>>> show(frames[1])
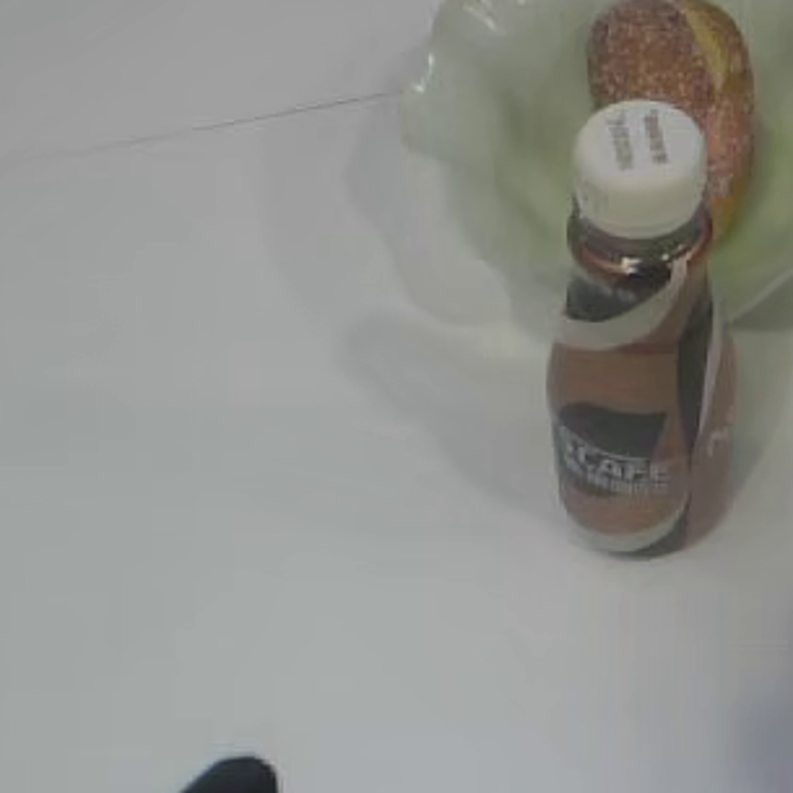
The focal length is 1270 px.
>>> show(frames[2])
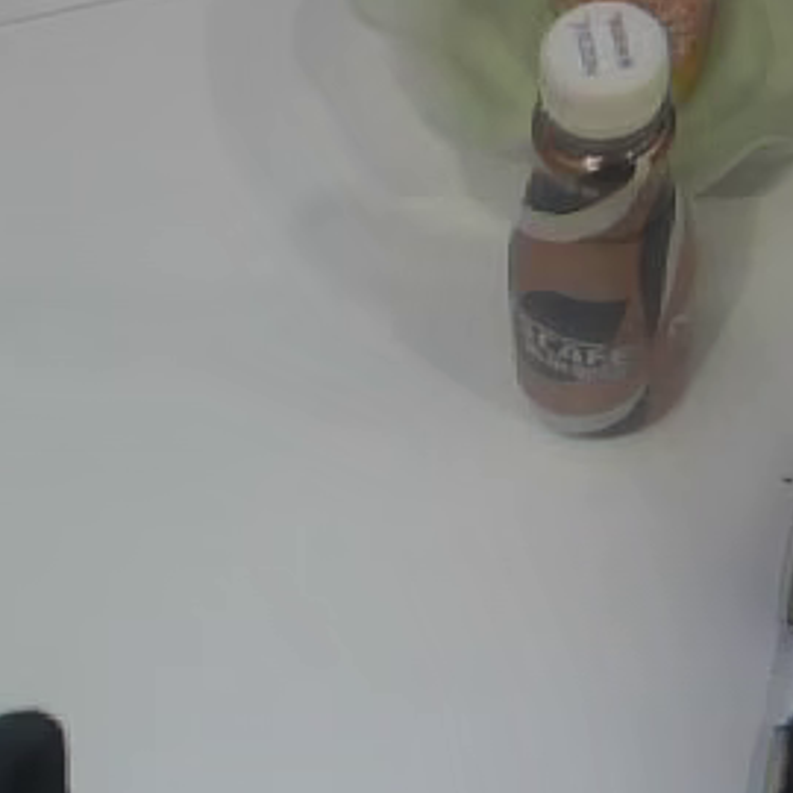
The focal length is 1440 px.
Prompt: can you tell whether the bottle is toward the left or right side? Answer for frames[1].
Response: right

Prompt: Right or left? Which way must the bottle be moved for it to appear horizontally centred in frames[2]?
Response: left

